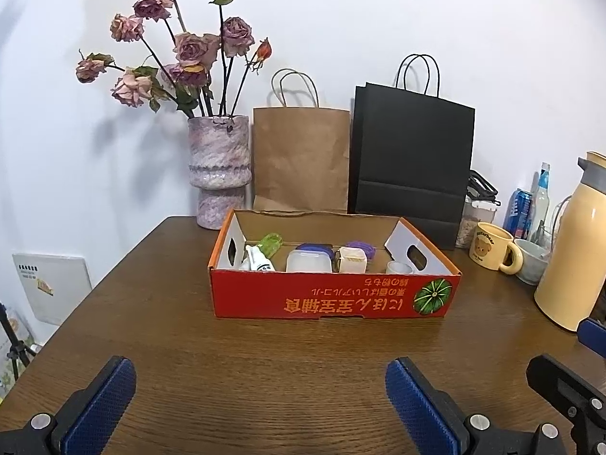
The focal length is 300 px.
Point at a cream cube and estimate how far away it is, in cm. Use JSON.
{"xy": [351, 261], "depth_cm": 44.2}
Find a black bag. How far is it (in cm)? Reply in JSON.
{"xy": [410, 154], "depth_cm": 49.1}
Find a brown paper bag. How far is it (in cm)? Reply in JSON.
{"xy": [299, 159], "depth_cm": 57.0}
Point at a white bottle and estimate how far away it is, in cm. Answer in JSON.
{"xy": [259, 261], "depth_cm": 41.9}
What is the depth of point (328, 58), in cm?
50.5
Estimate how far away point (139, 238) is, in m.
0.772
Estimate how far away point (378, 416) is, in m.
0.233
